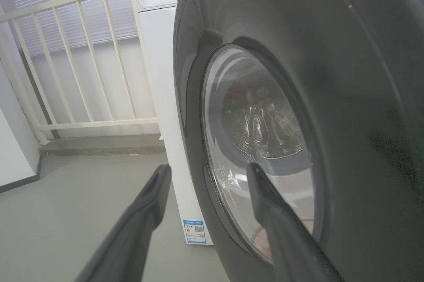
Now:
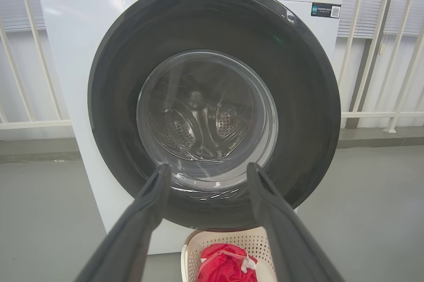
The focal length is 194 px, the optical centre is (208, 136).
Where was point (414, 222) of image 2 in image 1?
out of view
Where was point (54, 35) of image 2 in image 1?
[147, 39]
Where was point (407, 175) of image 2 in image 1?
out of view
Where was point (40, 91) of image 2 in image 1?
[119, 94]
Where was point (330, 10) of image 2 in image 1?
out of view
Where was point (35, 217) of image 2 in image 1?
[118, 202]
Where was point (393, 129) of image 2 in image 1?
out of view
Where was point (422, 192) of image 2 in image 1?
out of view
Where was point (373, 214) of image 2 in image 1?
out of view
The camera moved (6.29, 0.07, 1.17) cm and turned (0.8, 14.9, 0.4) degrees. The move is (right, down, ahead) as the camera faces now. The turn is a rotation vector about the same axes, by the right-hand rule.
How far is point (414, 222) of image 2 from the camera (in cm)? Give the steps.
In image 1: out of view, so can't triangulate
Depth by eye ≈ 70.8 cm
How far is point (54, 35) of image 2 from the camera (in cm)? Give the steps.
In image 1: (147, 39)
Lens distortion: too large to triangulate
Depth by eye ≈ 36.4 cm
